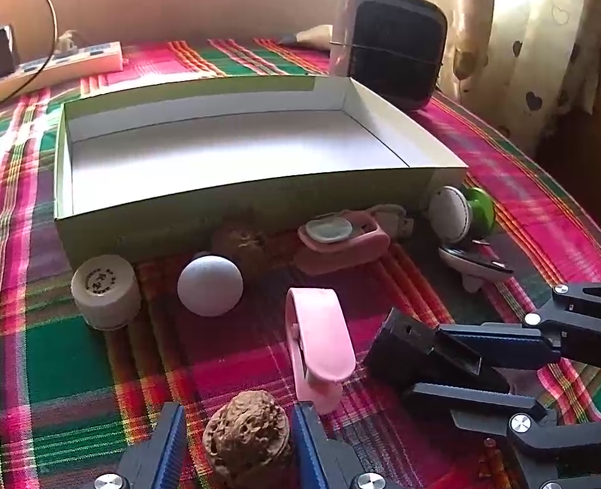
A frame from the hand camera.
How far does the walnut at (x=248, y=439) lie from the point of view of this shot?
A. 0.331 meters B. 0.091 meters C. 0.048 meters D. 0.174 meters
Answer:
B.
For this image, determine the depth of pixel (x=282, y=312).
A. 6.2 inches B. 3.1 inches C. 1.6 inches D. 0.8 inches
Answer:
A.
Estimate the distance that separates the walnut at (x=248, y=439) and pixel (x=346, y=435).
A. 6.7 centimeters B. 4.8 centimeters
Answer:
B.
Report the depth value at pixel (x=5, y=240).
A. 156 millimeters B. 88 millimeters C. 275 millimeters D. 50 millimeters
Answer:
A.
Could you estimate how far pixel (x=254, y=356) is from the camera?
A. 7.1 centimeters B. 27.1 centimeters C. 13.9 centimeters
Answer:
C.
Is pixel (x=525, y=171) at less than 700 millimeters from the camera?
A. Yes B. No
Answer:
A.
